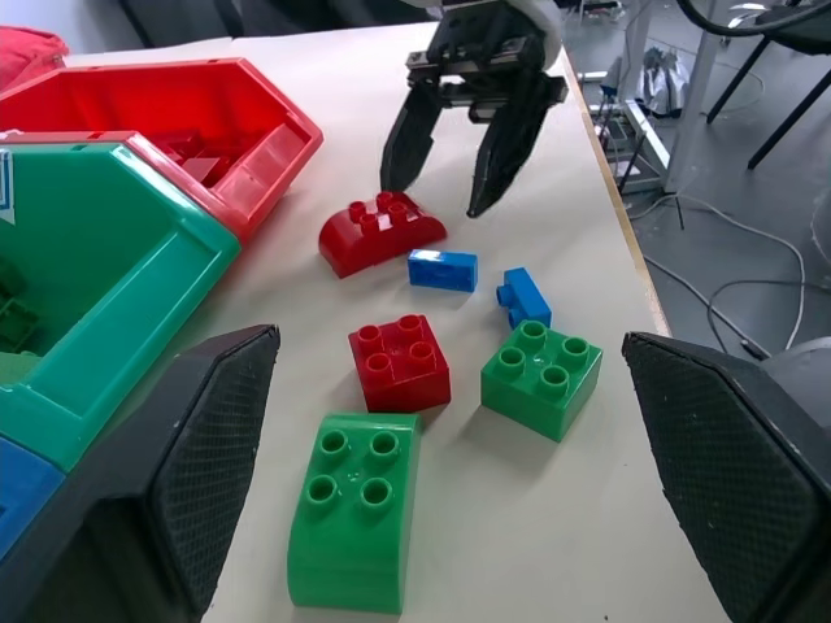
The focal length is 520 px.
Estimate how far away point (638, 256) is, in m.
0.25
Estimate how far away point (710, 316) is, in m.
1.16
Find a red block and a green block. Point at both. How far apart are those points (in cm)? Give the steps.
Red block: at (399, 360), depth ~ 19.1 cm
Green block: at (540, 377), depth ~ 17.1 cm
Offset in the image plane ~ 4.8 cm
Depth offset = 19.1 - 17.1 = 2.0 cm
Straight-line distance = sqrt(offset in the image plane**2 + depth offset**2) = sqrt(4.8**2 + 2.0**2) = 5.2 cm
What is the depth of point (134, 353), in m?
0.19
